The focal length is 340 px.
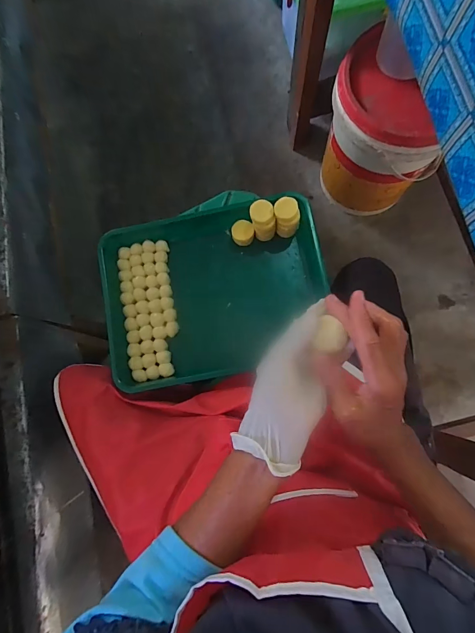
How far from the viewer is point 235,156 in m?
1.15

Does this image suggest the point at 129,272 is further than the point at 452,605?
Yes

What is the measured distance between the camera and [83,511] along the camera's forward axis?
0.68 m

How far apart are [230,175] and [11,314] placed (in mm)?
812

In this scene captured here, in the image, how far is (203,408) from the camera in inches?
19.88

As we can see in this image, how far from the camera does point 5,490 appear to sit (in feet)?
1.79

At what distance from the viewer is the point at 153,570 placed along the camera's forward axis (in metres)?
0.30

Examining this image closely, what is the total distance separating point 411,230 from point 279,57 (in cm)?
72.5

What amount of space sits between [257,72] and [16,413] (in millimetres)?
1225

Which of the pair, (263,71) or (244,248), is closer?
(244,248)

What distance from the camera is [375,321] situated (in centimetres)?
34.0

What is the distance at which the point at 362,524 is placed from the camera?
0.34m

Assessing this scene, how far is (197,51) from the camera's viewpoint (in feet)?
3.90

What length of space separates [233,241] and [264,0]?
1.14m

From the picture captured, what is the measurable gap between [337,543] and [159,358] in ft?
1.19

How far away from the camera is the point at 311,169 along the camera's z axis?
1145mm

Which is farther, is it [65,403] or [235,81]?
[235,81]

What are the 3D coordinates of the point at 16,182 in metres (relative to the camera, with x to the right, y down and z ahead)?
(-0.455, -0.276, 0.694)

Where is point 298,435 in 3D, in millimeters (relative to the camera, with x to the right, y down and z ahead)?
(55, 109, 308)

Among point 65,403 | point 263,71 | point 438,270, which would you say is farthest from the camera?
point 263,71

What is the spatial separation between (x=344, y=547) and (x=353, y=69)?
86.3 centimetres

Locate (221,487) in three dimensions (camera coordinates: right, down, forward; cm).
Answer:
(-1.4, 15.5, 30.5)

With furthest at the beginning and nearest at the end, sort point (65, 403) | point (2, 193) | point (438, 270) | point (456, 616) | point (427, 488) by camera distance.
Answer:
point (438, 270) > point (2, 193) > point (65, 403) > point (427, 488) > point (456, 616)
